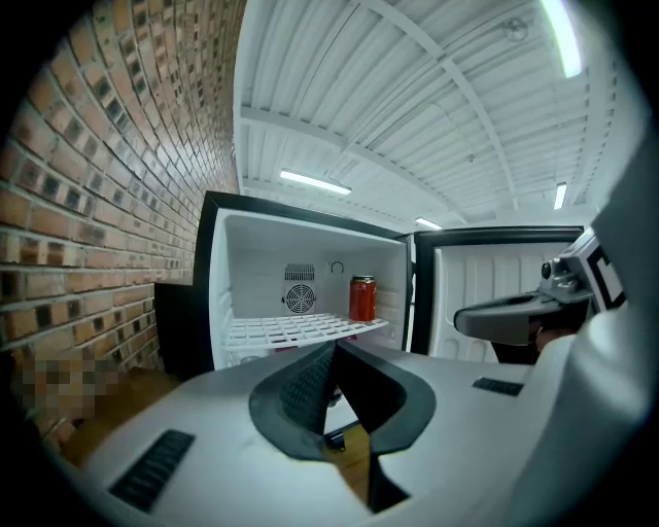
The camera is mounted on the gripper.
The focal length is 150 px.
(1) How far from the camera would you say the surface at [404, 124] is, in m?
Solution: ~1.318 metres
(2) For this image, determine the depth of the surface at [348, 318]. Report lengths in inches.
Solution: ~15.7 inches
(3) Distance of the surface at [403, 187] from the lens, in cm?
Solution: ~260.1 centimetres
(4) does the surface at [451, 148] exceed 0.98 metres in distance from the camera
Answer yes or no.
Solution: yes
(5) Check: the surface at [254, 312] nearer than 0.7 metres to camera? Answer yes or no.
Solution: yes
